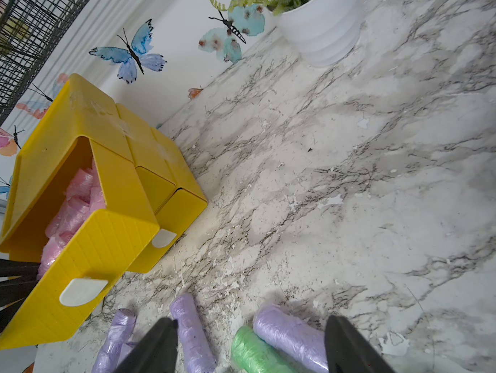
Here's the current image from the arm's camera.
To grasp the purple roll located at [282, 330], the jaws have to slide right.
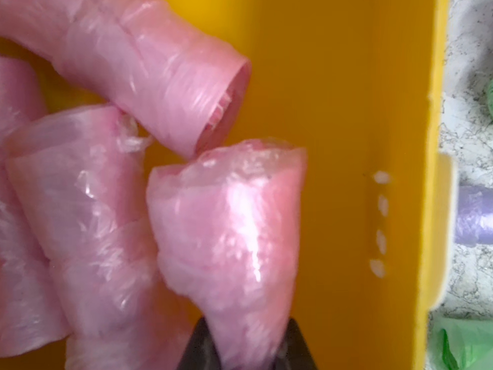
To grasp the pink roll located at [111, 35], the jaws have to slide left.
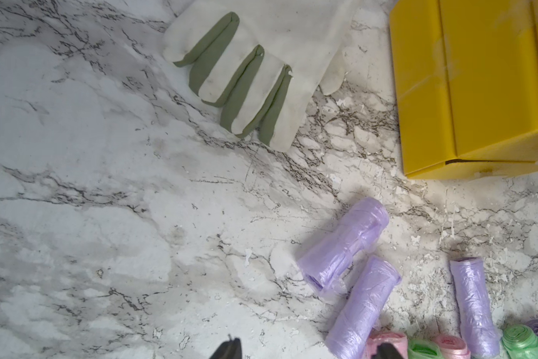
To grasp the purple roll located at [347, 335], the jaws have to slide right.
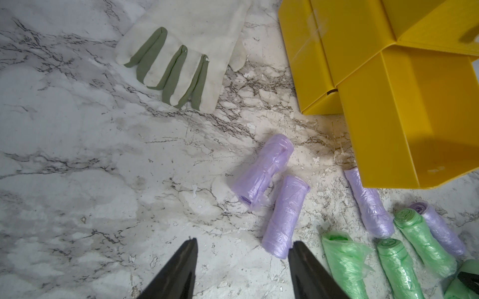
To grasp the green crinkly plastic roll located at [396, 261], the jaws have to slide right.
